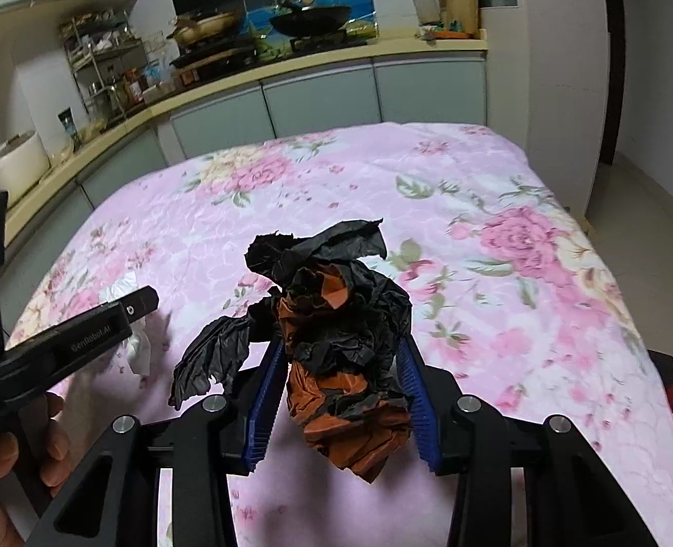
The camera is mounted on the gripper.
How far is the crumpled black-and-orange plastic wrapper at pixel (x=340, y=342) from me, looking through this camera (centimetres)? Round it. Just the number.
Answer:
10
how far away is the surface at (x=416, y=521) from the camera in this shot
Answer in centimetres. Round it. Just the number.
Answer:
10
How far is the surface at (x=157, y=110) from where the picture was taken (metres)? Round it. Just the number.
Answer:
0.88
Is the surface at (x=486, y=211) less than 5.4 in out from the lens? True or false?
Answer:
False.
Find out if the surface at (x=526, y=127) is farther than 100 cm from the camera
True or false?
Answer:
False.
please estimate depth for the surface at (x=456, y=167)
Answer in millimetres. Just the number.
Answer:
292
